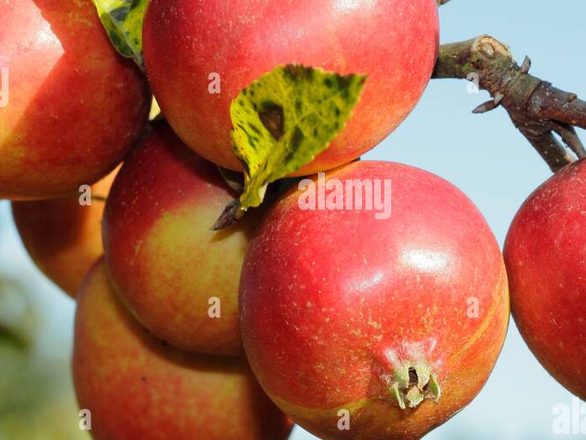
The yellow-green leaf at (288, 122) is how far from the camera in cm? ~31 centimeters
